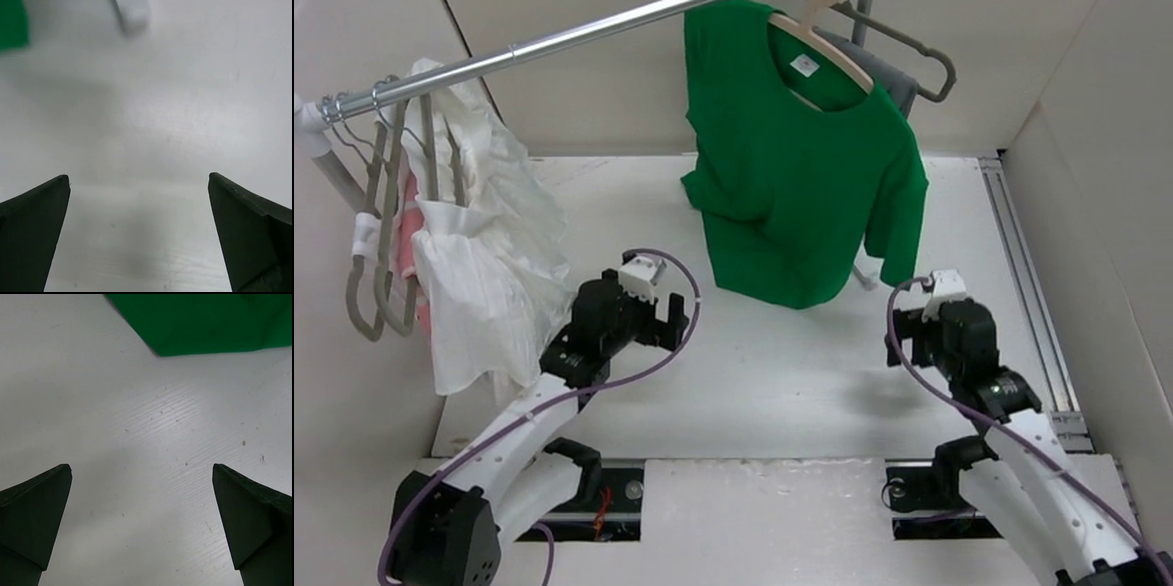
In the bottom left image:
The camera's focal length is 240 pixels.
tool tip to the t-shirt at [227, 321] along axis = 21 cm
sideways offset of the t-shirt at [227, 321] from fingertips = right: 10 cm
